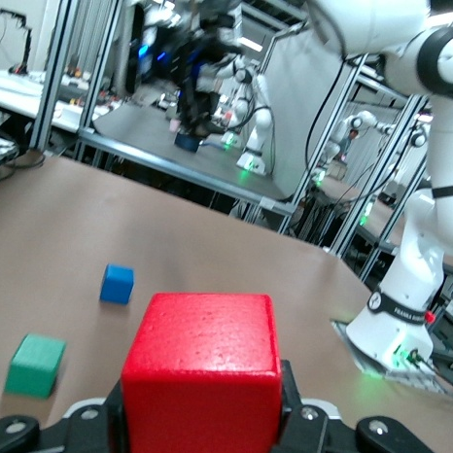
Tell me if the blue cube located at column 118, row 282 is wider than 30 millimeters. Answer: Yep
